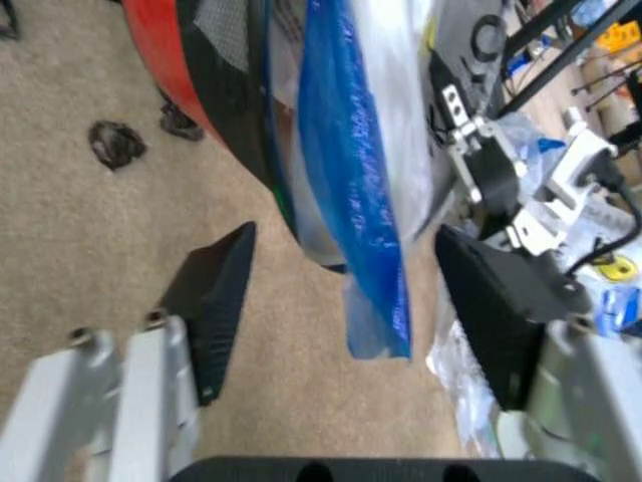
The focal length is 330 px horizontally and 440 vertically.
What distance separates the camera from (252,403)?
45.7 cm

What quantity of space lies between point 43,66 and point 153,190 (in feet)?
0.518

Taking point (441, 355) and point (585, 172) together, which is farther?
point (441, 355)

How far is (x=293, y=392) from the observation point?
50.1 cm

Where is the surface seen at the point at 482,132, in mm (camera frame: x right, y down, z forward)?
(125, -64, 249)

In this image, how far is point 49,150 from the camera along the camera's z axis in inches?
14.69

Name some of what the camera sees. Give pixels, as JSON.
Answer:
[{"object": "blue handle strip", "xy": [356, 190]}]

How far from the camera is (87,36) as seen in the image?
423 millimetres

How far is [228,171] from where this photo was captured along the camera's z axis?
0.518 m

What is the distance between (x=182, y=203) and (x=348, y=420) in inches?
14.72

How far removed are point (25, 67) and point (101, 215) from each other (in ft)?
0.489

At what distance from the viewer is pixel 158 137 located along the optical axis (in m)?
0.459

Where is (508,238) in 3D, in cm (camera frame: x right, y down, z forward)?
(14.3, -0.3, 24.6)

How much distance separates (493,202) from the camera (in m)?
0.242

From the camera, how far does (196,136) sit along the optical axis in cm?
49.0

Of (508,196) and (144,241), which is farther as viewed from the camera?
(144,241)

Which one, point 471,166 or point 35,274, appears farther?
point 35,274

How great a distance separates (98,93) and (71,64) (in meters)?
0.036
